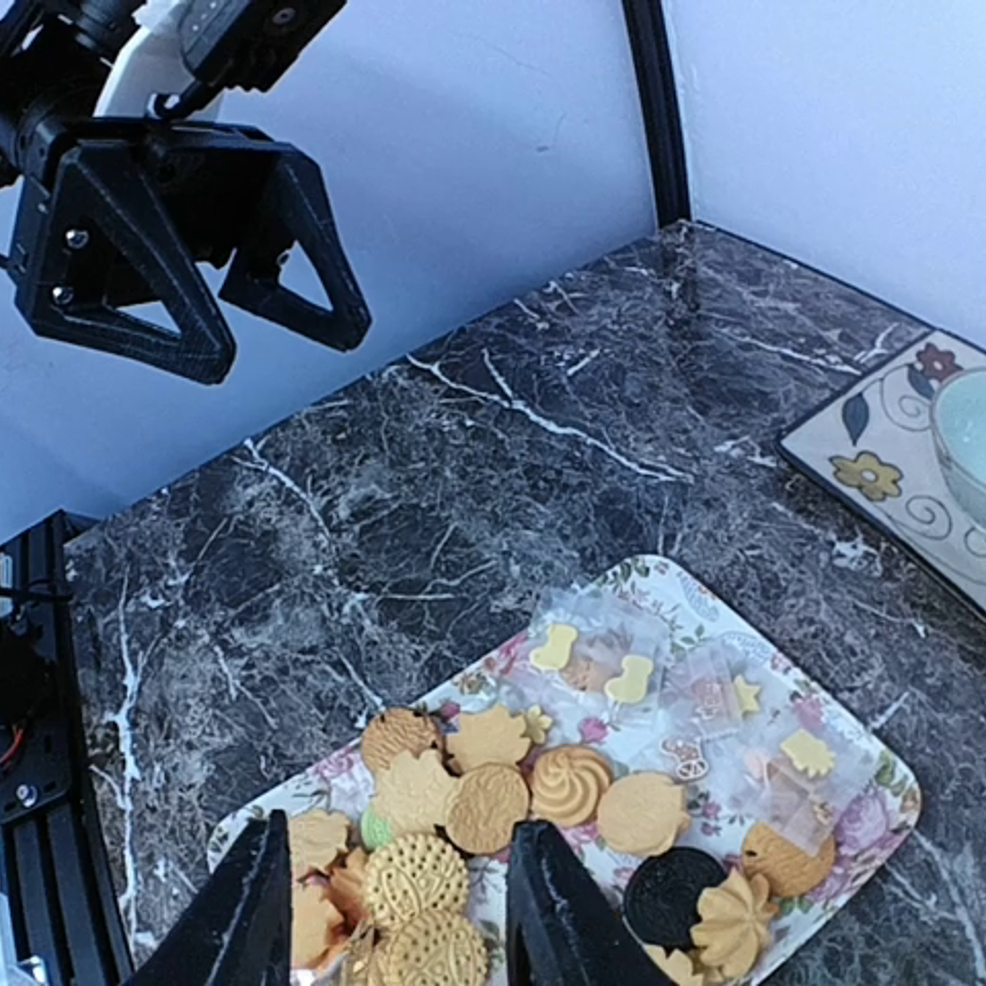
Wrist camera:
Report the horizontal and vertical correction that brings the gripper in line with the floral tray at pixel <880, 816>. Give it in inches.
right 8.5 in and down 5.8 in
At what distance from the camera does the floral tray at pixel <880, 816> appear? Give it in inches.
approximately 9.6 in
